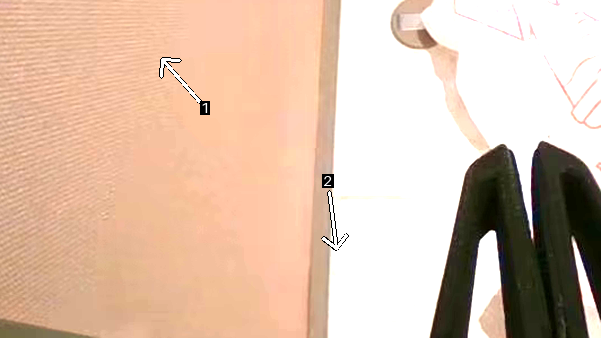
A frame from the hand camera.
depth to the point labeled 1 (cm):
38.2
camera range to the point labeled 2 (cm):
68.4
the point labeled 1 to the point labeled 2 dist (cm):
34.1
